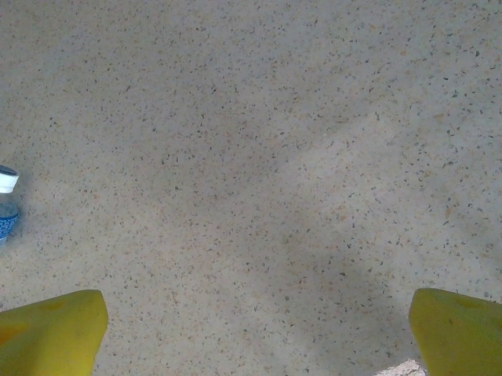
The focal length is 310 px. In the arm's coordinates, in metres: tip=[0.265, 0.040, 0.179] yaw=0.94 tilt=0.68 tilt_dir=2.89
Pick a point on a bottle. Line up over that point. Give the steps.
Bottle: pixel (9, 176)
Where the gripper would land: (314, 264)
Gap right in the picture ≈ -0.308 m
Gap up in the picture ≈ 0.088 m
Picture right, in the arm's axes = (cos(yaw), sin(yaw)) = (cos(0.94), sin(0.94)) = (0.590, 0.808)
Picture up, in the arm's axes = (-sin(yaw), cos(yaw)) = (-0.808, 0.590)
Move = gap right × picture right + gap up × picture up = -0.308 × (0.590, 0.808) + 0.088 × (-0.808, 0.590) = (-0.253, -0.197) m
Goal = tip + move = (0.265, 0.040) + (-0.253, -0.197) = (0.012, -0.157) m
Length of the move = √((-0.253)² + (-0.197)²) = 0.321 m
Already lined up (within 0.02 m)? 0.321 ≥ 0.02, so no
